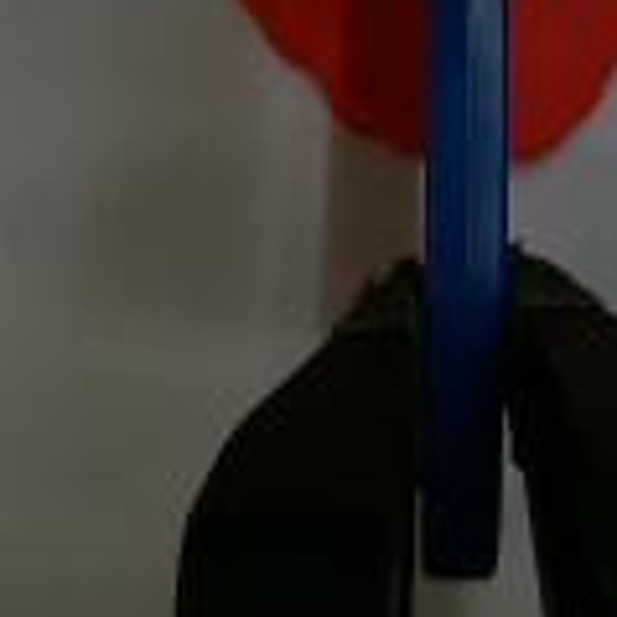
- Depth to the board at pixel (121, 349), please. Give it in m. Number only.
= 0.206
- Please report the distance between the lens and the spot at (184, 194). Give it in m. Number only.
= 0.204
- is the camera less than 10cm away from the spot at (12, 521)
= no
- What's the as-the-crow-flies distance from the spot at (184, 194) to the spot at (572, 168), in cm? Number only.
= 9.4
